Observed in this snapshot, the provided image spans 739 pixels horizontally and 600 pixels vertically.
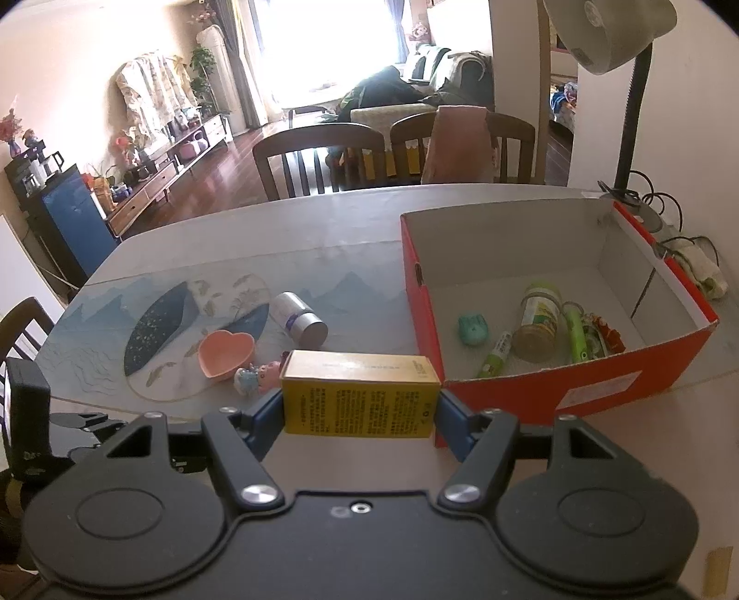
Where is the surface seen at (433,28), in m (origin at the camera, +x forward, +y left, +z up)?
(3.018, -0.851, 3.472)

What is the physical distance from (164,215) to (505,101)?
293.5 centimetres

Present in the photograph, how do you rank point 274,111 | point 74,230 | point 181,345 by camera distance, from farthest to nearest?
point 274,111
point 74,230
point 181,345

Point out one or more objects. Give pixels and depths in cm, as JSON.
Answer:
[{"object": "yellow cardboard carton", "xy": [360, 399], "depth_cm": 11.8}]

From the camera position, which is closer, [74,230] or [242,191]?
[74,230]

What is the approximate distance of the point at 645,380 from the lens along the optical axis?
22.5 cm

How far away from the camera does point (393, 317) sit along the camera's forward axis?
1.296 ft

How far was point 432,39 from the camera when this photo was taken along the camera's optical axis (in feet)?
10.50

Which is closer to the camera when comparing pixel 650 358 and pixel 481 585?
pixel 481 585

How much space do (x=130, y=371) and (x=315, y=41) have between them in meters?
4.75

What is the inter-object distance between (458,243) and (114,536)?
1.254 feet

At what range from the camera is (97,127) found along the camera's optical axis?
2056mm

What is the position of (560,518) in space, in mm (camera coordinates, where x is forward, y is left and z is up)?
(45, -34, -35)

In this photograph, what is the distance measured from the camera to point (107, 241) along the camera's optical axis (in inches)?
79.81

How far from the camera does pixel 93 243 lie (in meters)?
1.89

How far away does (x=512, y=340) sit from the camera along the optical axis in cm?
31.8

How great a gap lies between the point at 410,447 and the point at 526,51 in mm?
2109

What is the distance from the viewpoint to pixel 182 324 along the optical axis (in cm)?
44.5
